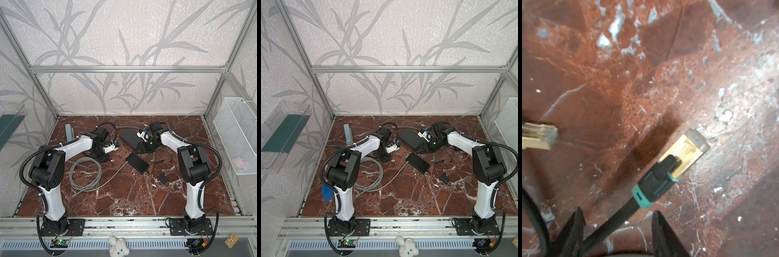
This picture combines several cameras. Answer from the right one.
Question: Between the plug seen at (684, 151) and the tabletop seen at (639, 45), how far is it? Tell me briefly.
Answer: Estimated: 5.2 cm.

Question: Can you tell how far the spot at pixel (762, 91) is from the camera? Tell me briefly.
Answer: Estimated at 10.1 cm.

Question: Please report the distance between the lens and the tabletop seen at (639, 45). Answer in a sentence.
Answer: The tabletop seen at (639, 45) sits about 8.6 cm away.

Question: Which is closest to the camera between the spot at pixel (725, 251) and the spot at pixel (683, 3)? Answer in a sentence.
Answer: I'd say the spot at pixel (683, 3).

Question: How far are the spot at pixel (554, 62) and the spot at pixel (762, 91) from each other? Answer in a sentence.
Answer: I'd say 10.7 cm.

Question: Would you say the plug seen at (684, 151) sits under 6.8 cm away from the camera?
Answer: no

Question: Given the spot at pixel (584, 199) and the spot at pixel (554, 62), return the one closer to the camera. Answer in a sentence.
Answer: The spot at pixel (554, 62) is nearer.

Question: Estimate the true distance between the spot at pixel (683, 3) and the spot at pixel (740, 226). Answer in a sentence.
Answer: They're about 12.7 cm apart.

